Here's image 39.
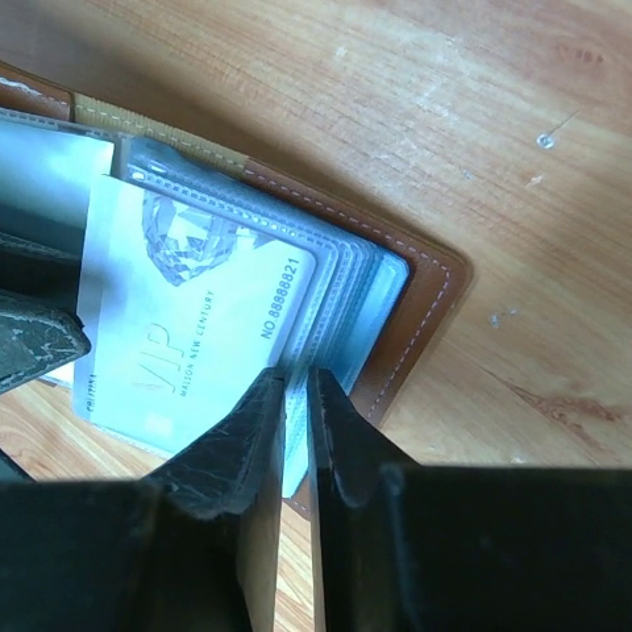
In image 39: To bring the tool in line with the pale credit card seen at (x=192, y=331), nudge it left.
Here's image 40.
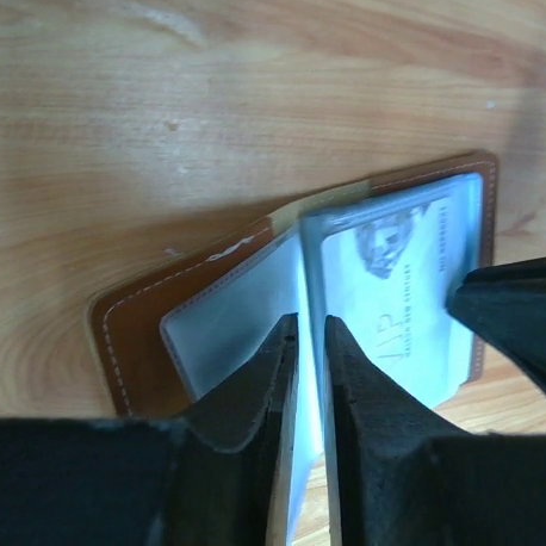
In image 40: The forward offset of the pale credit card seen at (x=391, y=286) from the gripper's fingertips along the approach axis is 24 mm.
